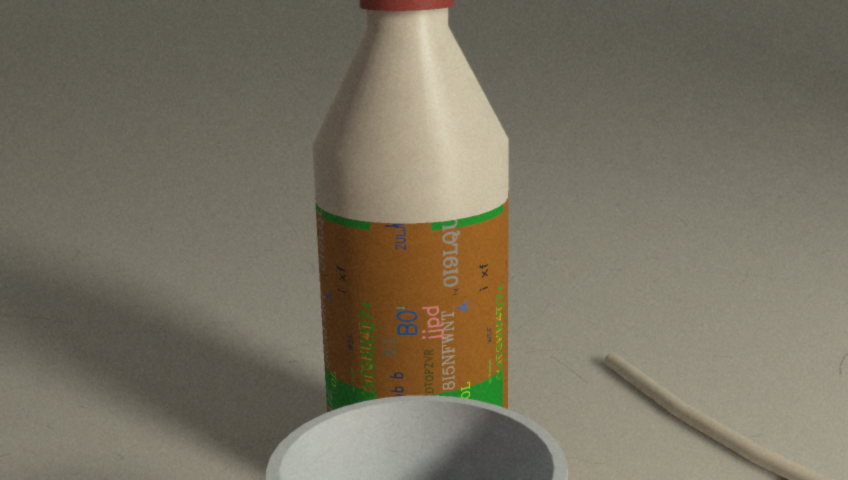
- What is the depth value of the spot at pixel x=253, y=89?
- 122.8 centimeters
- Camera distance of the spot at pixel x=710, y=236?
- 65.8 centimeters
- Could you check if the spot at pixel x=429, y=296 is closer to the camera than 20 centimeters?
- no
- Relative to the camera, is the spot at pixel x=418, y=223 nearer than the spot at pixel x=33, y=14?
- yes
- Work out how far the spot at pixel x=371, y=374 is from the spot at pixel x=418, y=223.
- 5.5 centimeters
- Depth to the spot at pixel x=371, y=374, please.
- 33.7 centimeters
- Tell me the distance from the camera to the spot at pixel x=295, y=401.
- 45.1 centimeters
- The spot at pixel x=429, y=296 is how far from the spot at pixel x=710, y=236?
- 37.8 centimeters
